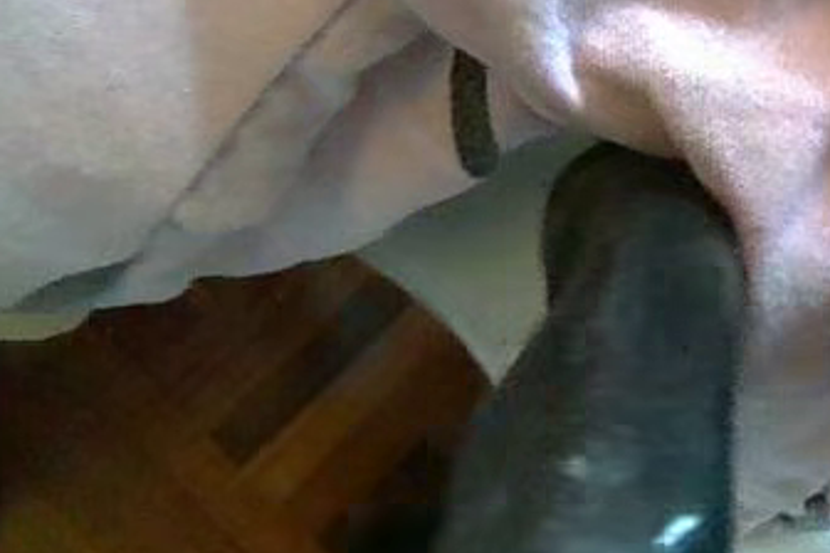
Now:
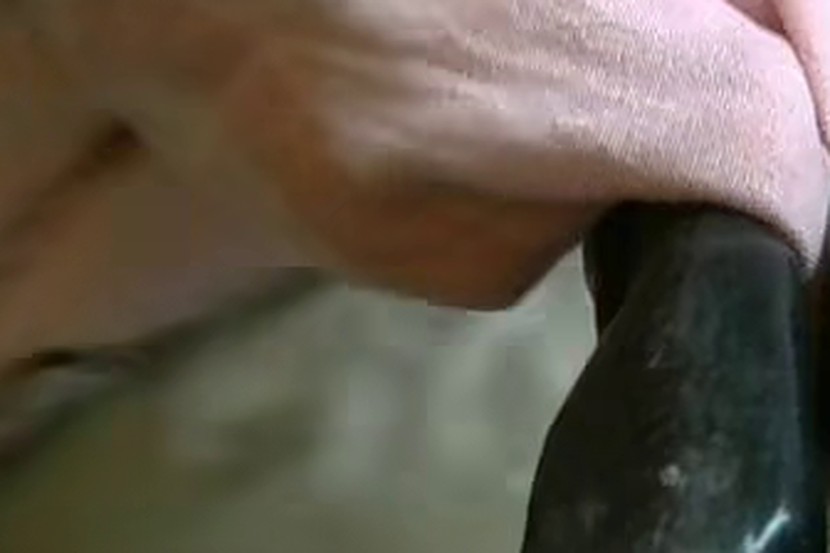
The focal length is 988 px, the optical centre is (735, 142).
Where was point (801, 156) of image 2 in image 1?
moved
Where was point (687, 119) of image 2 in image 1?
moved
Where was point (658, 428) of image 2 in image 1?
on the gripper
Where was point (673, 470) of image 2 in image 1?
on the gripper
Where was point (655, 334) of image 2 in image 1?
on the gripper
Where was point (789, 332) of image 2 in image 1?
on the gripper
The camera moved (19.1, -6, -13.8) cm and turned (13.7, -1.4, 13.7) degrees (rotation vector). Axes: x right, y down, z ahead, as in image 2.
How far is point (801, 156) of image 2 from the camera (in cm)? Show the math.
Same point in image 1: it moved, so can't triangulate
Estimated depth ≈ 7.5 cm
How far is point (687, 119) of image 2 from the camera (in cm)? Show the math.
Same point in image 1: it moved, so can't triangulate
Estimated depth ≈ 7.4 cm
